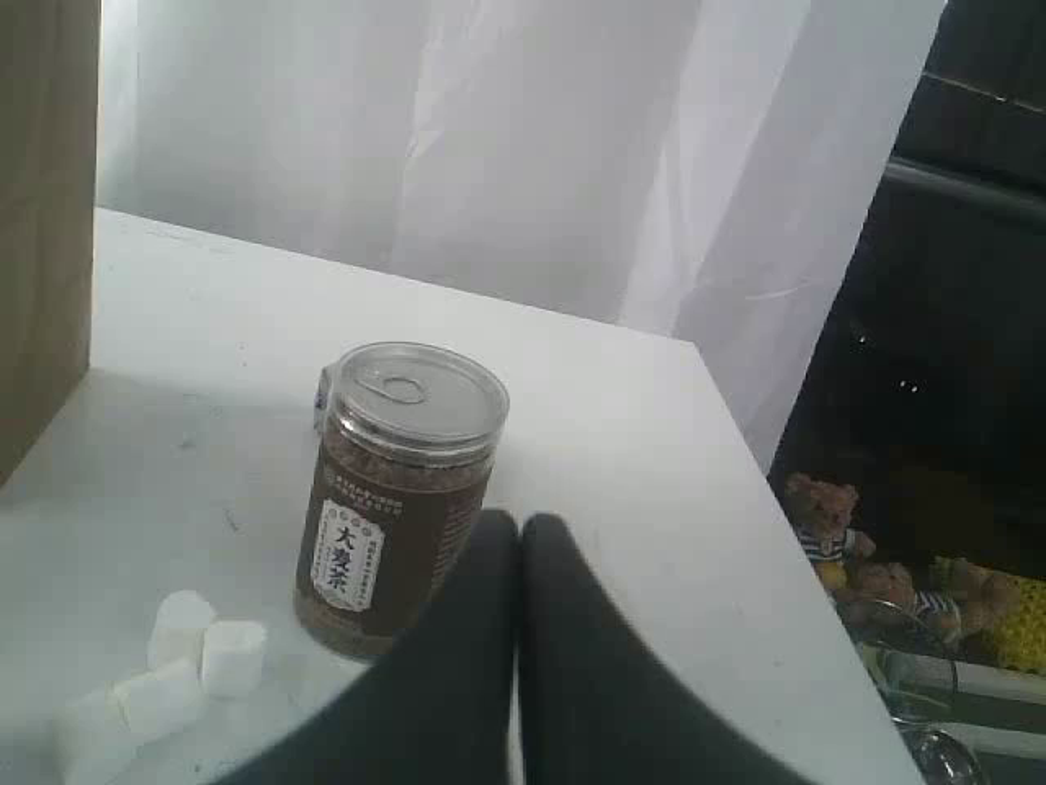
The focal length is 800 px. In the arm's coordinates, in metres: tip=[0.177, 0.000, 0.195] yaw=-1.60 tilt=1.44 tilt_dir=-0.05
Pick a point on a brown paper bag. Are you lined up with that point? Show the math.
Brown paper bag: at (49, 36)
Going straight down, the gripper lands: below the image
Error right in the image ≈ -0.210 m
Error up in the image ≈ 0.292 m
Image right, in the arm's axes = (cos(yaw), sin(yaw)) = (cos(-1.60), sin(-1.60)) = (-0.029, -1.000)
Image up, in the arm's axes = (-sin(yaw), cos(yaw)) = (1.000, -0.029)
Move = error right × image right + error up × image up = -0.210 × (-0.029, -1.000) + 0.292 × (1.000, -0.029) = (0.298, 0.202) m
Target = tip + move = (0.177, 0.000) + (0.298, 0.202) = (0.475, 0.202) m
Distance to move = √(0.298² + 0.202²) = 0.360 m
Lined up (within 0.02 m)? 0.360 ≥ 0.02, so no
